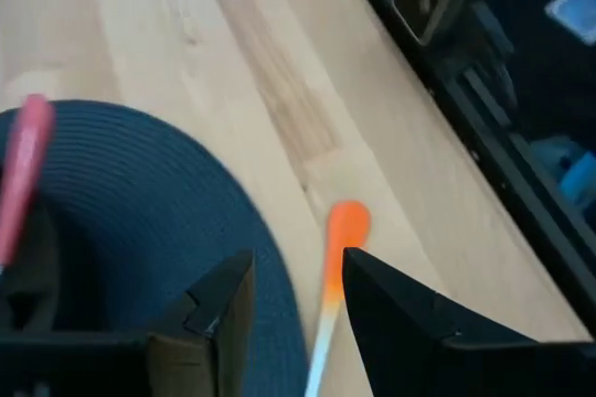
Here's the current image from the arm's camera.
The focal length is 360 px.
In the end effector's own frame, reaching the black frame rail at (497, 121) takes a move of 131 mm right, 29 mm up and 116 mm forward.
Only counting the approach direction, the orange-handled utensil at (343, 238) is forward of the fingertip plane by 94 mm.
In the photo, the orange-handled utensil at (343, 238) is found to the right of the gripper.
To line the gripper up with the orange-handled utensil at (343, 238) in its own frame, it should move 41 mm right and 37 mm down.
